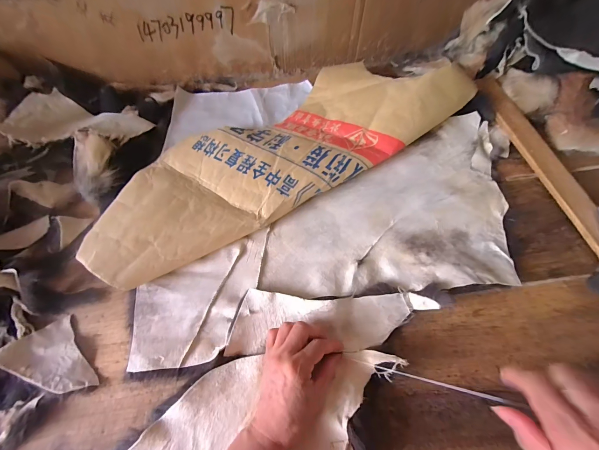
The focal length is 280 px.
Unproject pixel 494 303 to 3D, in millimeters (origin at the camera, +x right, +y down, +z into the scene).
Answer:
(275, 110, 394)

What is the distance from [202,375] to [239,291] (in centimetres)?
11.2

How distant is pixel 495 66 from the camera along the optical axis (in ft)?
1.730

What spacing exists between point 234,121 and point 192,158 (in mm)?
125

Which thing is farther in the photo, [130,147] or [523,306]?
[130,147]

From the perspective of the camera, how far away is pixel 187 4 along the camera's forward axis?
0.477 m

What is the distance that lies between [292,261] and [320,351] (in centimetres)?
13.7

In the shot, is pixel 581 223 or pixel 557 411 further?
pixel 581 223

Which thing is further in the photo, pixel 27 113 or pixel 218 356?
pixel 27 113

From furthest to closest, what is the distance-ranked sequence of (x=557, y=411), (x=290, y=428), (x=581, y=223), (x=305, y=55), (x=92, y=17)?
(x=305, y=55) → (x=92, y=17) → (x=581, y=223) → (x=290, y=428) → (x=557, y=411)

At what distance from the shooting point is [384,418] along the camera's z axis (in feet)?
1.107

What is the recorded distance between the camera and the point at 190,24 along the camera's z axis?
0.504m

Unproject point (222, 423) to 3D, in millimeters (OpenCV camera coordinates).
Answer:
(-91, 236, 333)

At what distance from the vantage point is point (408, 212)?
449 mm

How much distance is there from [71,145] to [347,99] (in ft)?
1.647

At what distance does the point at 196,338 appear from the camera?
1.242ft

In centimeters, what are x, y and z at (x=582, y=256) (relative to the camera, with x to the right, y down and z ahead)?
(42.2, 4.6, 41.8)

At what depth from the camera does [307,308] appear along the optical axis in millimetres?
381

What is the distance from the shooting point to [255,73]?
604 mm

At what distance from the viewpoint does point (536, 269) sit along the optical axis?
0.413 meters

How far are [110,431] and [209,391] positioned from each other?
12.6 centimetres

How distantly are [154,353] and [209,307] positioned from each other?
0.086 metres

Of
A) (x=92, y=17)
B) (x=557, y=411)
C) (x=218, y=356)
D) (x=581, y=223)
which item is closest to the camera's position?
(x=557, y=411)
